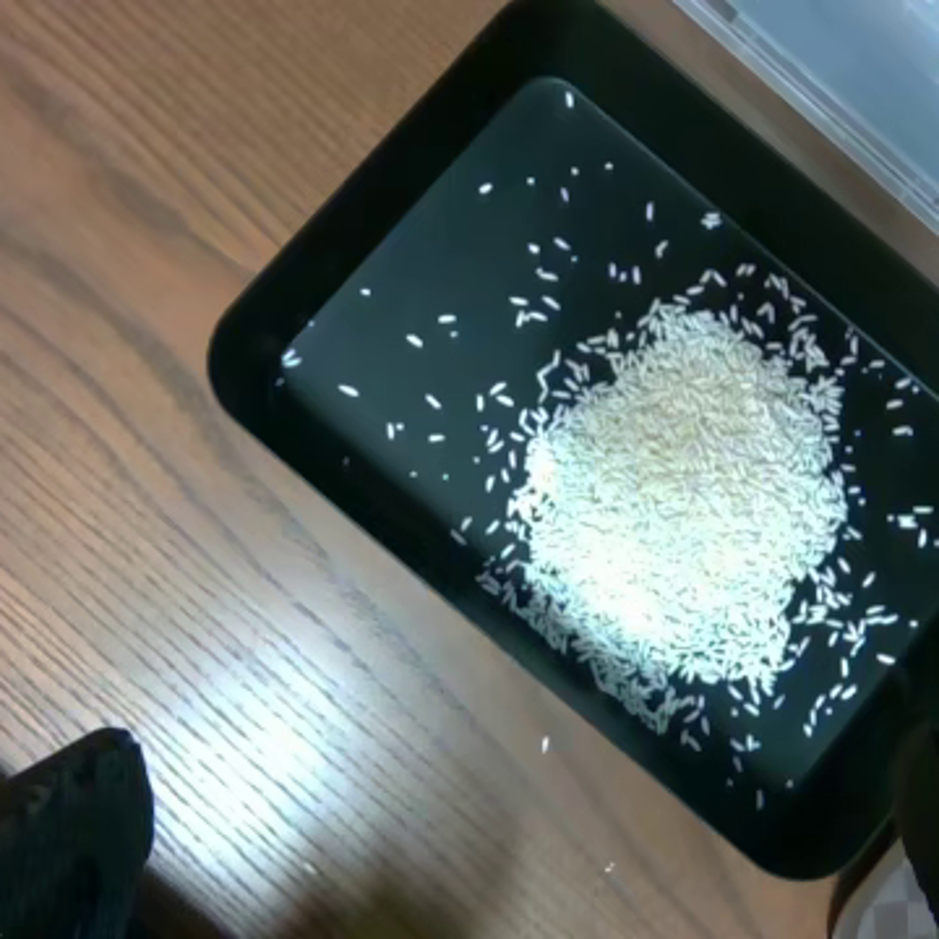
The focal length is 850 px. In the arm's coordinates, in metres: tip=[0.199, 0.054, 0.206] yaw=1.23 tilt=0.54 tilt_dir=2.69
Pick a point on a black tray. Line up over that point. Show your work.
Black tray: pixel (559, 108)
Spot straight below the gripper: (475, 610)
Error right in the image ≈ 0.029 m
Error up in the image ≈ 0.190 m
Image right, in the arm's axes = (cos(yaw), sin(yaw)) = (cos(1.23), sin(1.23)) = (0.334, 0.942)
Image up, in the arm's axes = (-sin(yaw), cos(yaw)) = (-0.942, 0.334)
Move = error right · image right + error up · image up = 0.029 · (0.334, 0.942) + 0.190 · (-0.942, 0.334) = (-0.169, 0.091) m
Target = tip + move = (0.199, 0.054) + (-0.169, 0.091) = (0.030, 0.145) m
Distance to move = √((-0.169)² + 0.091²) = 0.192 m
Lined up to begin with (within 0.02 m)? 0.192 ≥ 0.02, so no
